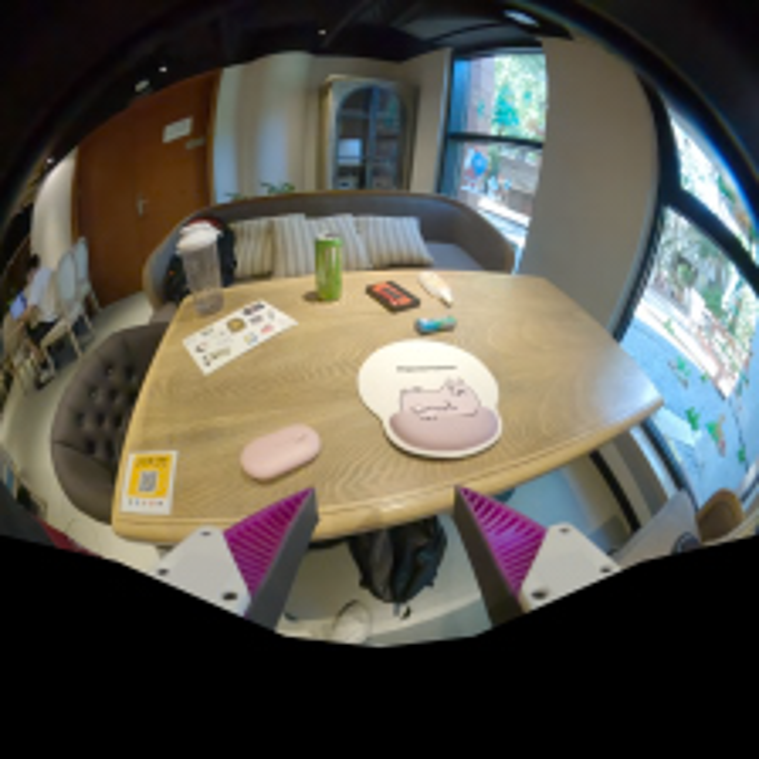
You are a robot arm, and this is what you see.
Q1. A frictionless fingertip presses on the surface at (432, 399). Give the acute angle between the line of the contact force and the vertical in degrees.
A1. About 4 deg.

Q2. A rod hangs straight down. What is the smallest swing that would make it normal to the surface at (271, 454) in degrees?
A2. About 1 deg.

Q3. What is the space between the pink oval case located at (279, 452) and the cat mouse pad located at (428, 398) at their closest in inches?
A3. About 3.4 inches.

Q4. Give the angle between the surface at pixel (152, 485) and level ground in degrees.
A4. About 1 deg.

